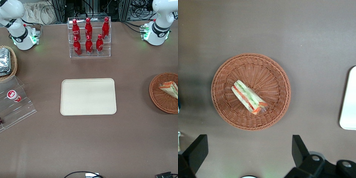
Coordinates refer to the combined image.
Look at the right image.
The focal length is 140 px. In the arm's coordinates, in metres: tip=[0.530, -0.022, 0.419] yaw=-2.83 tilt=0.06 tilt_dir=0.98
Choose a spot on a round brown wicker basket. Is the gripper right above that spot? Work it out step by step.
Round brown wicker basket: at (264, 70)
Where the gripper would land: (262, 83)
Error right in the picture ≈ 0.008 m
Error up in the picture ≈ 0.049 m
Picture right, in the arm's axes = (cos(yaw), sin(yaw)) = (cos(-2.83), sin(-2.83)) = (-0.952, -0.307)
Picture up, in the arm's axes = (-sin(yaw), cos(yaw)) = (0.307, -0.952)
Move = error right × picture right + error up × picture up = 0.008 × (-0.952, -0.307) + 0.049 × (0.307, -0.952) = (0.007, -0.049) m
New position = tip + move = (0.530, -0.022) + (0.007, -0.049) = (0.537, -0.071) m
Distance to move = √(0.007² + (-0.049)²) = 0.049 m
Lined up (within 0.02 m)? 0.049 ≥ 0.02, so no
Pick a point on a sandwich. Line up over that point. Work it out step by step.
Sandwich: at (249, 97)
Where the gripper would land: (262, 83)
Error right in the picture ≈ -0.042 m
Error up in the picture ≈ -0.034 m
Picture right, in the arm's axes = (cos(yaw), sin(yaw)) = (cos(-2.83), sin(-2.83)) = (-0.952, -0.307)
Picture up, in the arm's axes = (-sin(yaw), cos(yaw)) = (0.307, -0.952)
Move = error right × picture right + error up × picture up = -0.042 × (-0.952, -0.307) + (-0.034) × (0.307, -0.952) = (0.030, 0.045) m
New position = tip + move = (0.530, -0.022) + (0.030, 0.045) = (0.560, 0.023) m
Distance to move = √(0.030² + 0.045²) = 0.054 m
Already lined up (within 0.02 m)? 0.054 ≥ 0.02, so no
